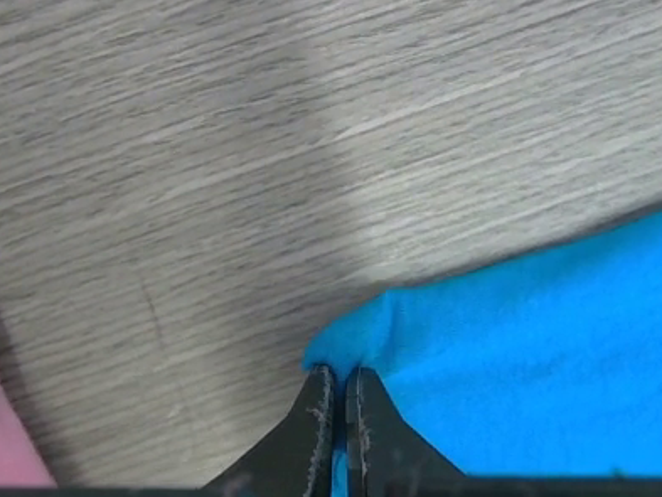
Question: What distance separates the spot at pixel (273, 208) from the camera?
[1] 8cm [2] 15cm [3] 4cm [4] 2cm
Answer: 2

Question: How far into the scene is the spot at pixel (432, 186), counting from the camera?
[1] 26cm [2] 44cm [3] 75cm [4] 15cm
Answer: 4

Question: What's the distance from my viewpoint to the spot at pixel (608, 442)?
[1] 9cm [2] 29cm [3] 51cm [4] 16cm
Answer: 4

